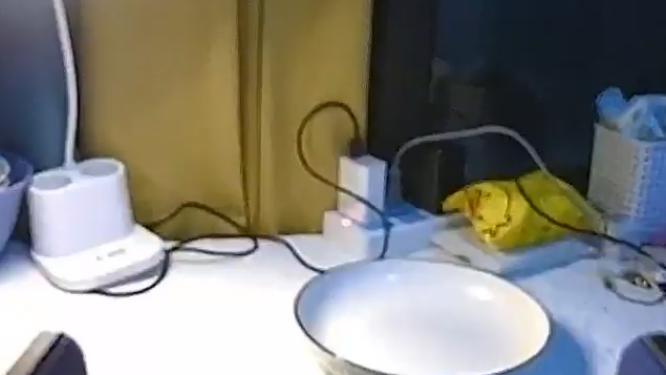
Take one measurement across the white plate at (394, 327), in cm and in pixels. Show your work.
Actual size ~ 17.2 cm
Edge pixels: (295, 315), (544, 345)
Apparent size = sqrt((544 - 295)**2 + (345 - 315)**2) = 251 px
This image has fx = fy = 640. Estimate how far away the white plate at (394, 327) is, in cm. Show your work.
Distance = focal length * actual size / apparent size = 640 * 17.2 / 251 = 43.9 cm
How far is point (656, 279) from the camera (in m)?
0.538
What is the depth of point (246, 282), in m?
0.531
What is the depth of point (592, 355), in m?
0.432
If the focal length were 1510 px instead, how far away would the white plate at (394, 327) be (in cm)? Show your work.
Distance = focal length * actual size / apparent size = 1510 * 17.2 / 251 = 103.5 cm
